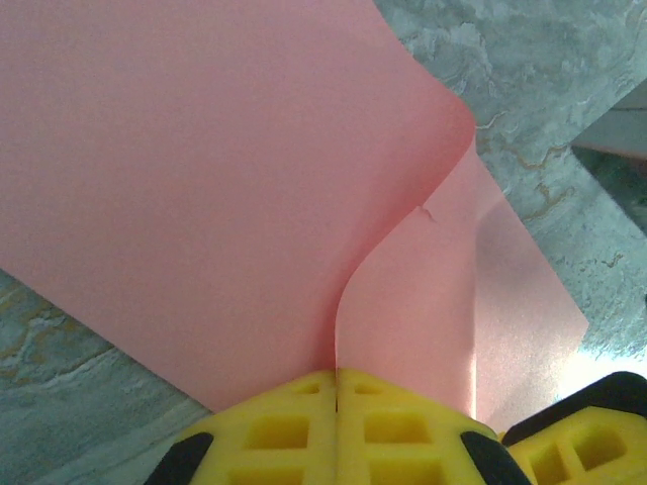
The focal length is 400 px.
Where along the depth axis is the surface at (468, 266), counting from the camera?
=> roughly 11.7cm
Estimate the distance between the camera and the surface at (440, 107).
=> roughly 11.2cm
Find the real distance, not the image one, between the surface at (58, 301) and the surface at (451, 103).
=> roughly 10.7cm
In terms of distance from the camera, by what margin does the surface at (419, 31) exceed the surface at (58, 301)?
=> roughly 4.0cm
